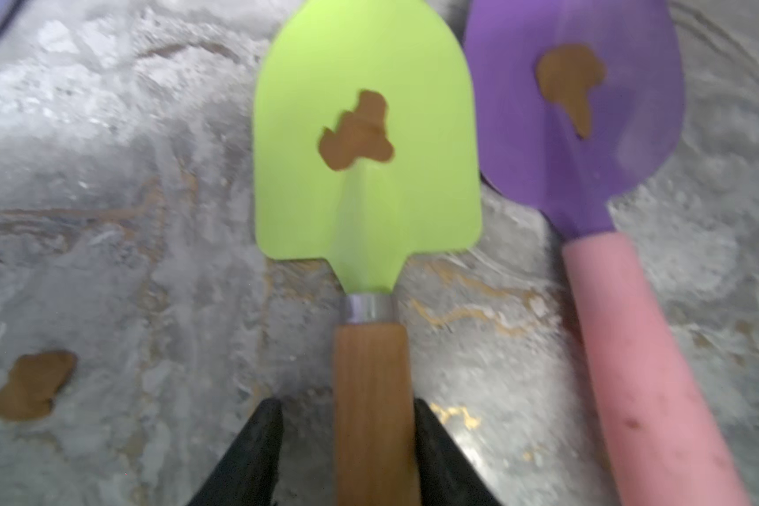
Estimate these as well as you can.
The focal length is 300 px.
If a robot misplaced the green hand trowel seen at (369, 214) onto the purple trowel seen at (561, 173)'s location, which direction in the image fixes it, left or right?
Left.
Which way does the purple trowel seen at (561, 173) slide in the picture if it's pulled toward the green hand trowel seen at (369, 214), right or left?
Left.
